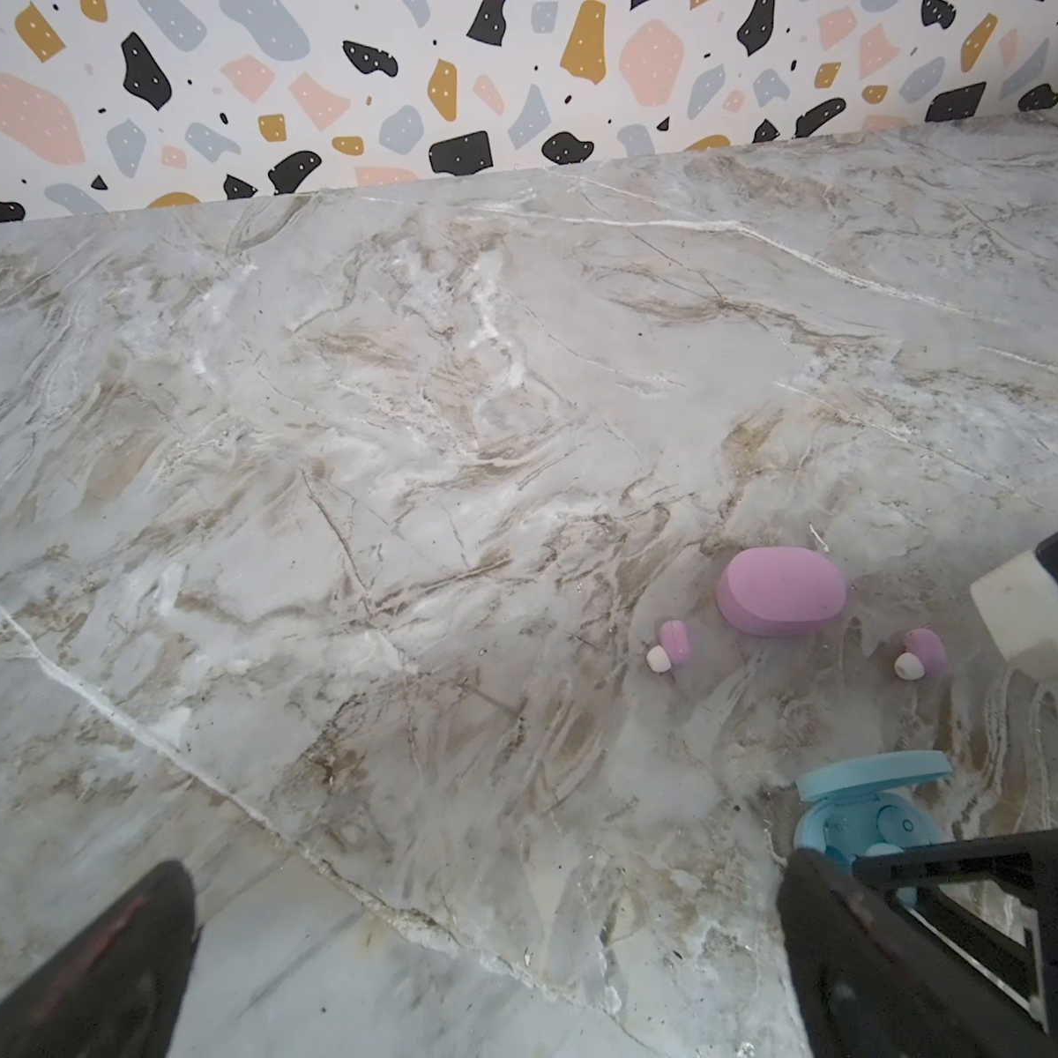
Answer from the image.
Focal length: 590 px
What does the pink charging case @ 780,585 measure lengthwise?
6.4 centimetres
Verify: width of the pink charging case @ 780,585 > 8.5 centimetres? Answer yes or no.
no
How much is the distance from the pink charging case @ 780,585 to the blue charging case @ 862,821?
10.3 centimetres
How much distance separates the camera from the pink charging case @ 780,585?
29.8 centimetres
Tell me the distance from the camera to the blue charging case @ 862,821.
25.2 centimetres
